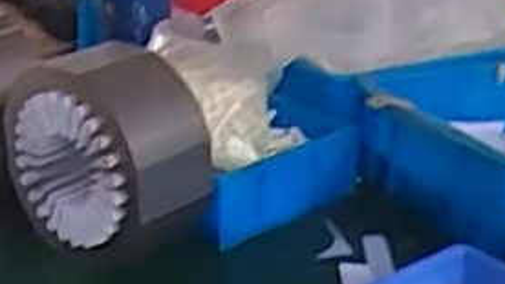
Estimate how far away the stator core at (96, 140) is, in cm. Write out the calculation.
Endpoints: (110, 41), (110, 265)
True size: about 16.1 cm
Size in the image = 265 - 41 = 224 px
Focal length: about 1080 px
Depth = focal length * true size / size in the image = 1080 * 16.1 / 224 = 77.6 cm
